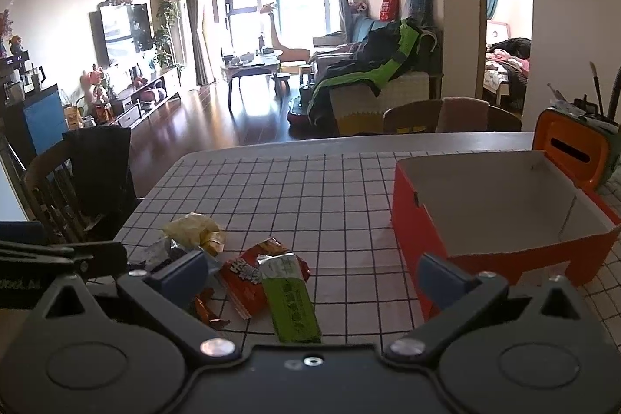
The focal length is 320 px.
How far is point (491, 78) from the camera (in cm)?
320.6
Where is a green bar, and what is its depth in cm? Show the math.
Pixel: (291, 300)
Edges: (269, 306), (309, 295)
Span in pixels = √((309 - 269)² + (306 - 295)²) = 41 px
Physical span ≈ 4.6 cm
Depth = focal length × physical span / span in pixels = 320 × 4.6 / 41 = 35.9 cm
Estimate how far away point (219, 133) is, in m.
3.10
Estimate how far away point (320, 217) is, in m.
0.54
